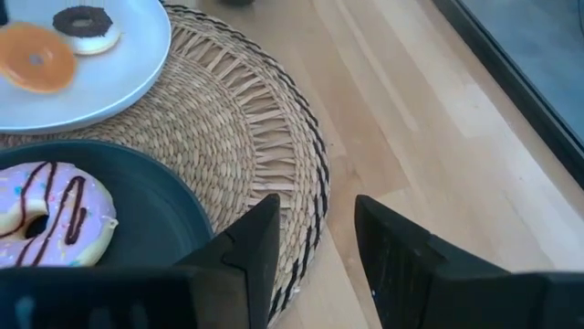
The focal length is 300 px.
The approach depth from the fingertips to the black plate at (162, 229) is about 8 centimetres.
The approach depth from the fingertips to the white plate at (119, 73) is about 18 centimetres.
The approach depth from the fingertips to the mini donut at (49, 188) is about 7 centimetres.
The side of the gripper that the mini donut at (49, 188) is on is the left.
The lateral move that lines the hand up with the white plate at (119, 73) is 17 centimetres to the left.
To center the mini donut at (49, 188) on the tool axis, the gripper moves 16 centimetres to the left and 2 centimetres down.
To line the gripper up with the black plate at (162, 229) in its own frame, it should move 10 centimetres to the left and 6 centimetres down.
